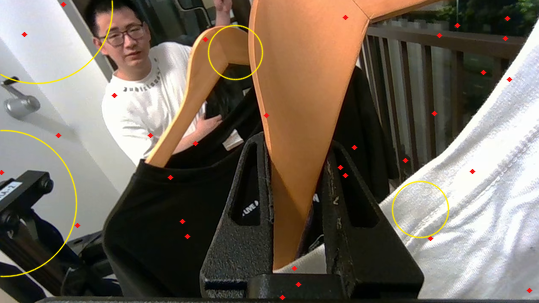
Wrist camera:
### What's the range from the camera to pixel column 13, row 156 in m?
around 1.34 m

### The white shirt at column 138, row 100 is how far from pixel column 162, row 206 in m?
around 1.00 m

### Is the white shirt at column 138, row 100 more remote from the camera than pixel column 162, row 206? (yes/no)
yes

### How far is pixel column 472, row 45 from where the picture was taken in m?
around 0.61 m

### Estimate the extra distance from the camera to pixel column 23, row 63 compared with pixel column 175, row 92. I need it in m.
around 0.21 m

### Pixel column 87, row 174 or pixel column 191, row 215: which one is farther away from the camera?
pixel column 87, row 174

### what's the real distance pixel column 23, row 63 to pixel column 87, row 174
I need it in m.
around 0.69 m

